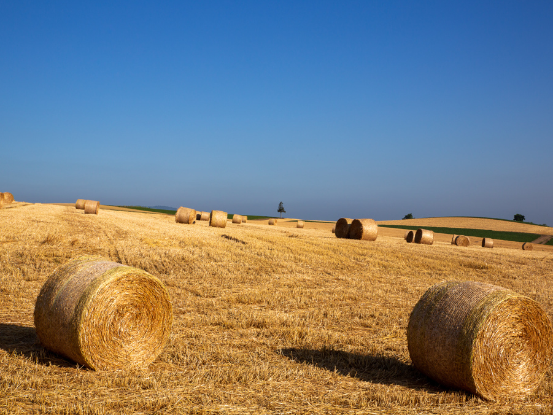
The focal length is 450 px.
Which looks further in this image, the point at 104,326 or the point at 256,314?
the point at 256,314

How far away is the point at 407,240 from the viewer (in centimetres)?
2880

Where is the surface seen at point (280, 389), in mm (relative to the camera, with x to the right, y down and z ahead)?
(45, 1917, 4725)

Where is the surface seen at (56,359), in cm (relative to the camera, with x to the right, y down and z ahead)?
(-270, 187, 553)

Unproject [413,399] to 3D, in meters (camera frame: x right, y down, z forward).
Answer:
(1.41, 1.98, 4.62)

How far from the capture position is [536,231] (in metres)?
57.2

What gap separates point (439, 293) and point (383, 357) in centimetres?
134

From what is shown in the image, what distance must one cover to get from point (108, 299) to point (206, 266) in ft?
23.6

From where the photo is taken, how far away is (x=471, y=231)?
54.5 m

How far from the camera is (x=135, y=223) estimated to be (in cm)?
2476

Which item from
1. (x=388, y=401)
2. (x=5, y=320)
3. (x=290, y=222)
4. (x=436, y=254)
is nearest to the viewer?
(x=388, y=401)

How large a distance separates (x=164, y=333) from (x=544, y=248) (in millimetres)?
37958

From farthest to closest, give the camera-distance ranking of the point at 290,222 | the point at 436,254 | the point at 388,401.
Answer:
the point at 290,222, the point at 436,254, the point at 388,401

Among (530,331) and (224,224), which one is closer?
(530,331)

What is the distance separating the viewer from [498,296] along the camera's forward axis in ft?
16.8

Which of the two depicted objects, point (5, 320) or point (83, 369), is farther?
point (5, 320)

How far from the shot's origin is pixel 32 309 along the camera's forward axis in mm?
8076

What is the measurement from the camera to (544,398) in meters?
4.86

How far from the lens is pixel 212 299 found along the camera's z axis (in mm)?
9565

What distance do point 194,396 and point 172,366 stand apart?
1200 mm

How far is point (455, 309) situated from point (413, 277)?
27.0ft

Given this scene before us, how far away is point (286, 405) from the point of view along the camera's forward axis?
14.1 feet

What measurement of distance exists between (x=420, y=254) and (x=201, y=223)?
18378 millimetres
